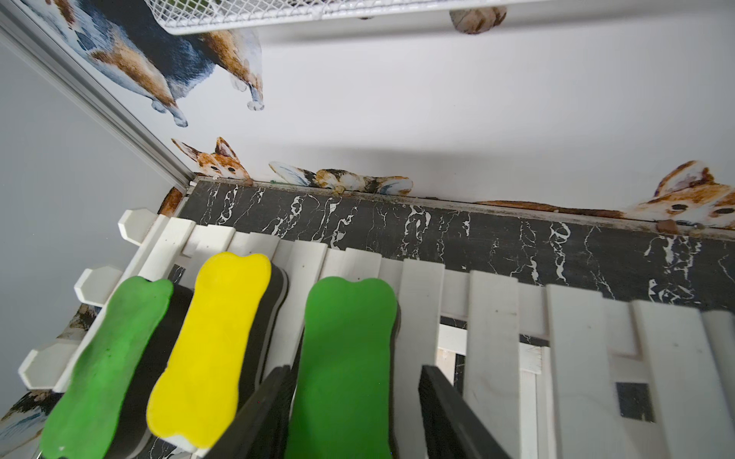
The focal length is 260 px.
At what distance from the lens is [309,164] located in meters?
0.507

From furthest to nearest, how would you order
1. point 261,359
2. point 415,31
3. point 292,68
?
point 292,68 > point 415,31 > point 261,359

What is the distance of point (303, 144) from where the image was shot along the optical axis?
18.26 inches

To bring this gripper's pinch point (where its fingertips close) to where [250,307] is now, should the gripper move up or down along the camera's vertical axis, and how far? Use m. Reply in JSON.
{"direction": "up", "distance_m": 0.021}

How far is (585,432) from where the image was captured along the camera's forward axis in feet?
0.298

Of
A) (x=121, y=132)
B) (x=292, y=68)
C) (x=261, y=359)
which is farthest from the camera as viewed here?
(x=121, y=132)

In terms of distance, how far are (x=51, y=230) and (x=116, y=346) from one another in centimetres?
54.0

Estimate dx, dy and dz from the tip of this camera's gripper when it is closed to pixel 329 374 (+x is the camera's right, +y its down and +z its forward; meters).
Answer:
(-0.015, -0.002, 0.000)

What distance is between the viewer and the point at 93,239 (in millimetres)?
511

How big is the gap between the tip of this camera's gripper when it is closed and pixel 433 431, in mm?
25

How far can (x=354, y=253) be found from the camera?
0.138 m

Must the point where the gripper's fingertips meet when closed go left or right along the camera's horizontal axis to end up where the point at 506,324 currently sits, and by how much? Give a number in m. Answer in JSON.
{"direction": "right", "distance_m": 0.060}

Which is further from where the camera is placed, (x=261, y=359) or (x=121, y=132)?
(x=121, y=132)

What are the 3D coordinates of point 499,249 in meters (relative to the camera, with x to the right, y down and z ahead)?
(0.225, 0.025, 0.405)

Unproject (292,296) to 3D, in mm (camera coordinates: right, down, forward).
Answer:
(-33, 31, 135)

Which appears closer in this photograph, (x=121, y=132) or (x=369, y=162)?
(x=369, y=162)

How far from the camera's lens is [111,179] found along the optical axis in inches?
20.71

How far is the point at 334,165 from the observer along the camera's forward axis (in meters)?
0.490

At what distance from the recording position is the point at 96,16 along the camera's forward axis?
0.350 metres

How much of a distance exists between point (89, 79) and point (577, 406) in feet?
2.355

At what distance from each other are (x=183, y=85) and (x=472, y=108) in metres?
0.444

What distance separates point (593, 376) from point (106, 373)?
199 millimetres

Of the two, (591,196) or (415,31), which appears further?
(591,196)

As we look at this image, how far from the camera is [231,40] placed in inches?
13.14

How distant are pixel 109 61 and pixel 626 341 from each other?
2.162 feet

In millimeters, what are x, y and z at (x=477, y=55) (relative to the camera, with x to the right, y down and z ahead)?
(130, -177, 275)

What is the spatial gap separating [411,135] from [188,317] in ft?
1.174
